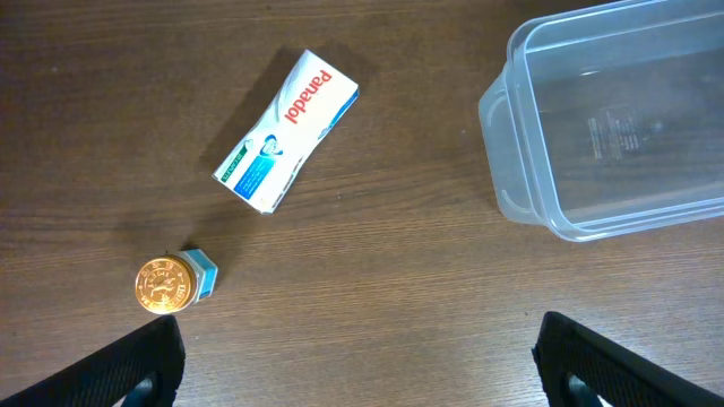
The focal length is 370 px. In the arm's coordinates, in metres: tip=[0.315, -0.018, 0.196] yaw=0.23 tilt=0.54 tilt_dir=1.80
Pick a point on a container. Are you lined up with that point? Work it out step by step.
Container: pixel (602, 102)
Going straight down, the gripper lands at: (360, 266)
Gap right in the image ≈ 0.204 m
Gap up in the image ≈ 0.140 m
Image right, in the arm's axes = (cos(yaw), sin(yaw)) = (cos(0.23), sin(0.23)) = (0.974, 0.228)
Image up, in the arm's axes = (-sin(yaw), cos(yaw)) = (-0.228, 0.974)
Move = gap right × image right + gap up × image up = 0.204 × (0.974, 0.228) + 0.140 × (-0.228, 0.974) = (0.167, 0.183) m
Goal = tip + move = (0.315, -0.018) + (0.167, 0.183) = (0.482, 0.165) m
Distance to move = √(0.167² + 0.183²) = 0.248 m
Lined up (within 0.02 m)? 0.248 ≥ 0.02, so no
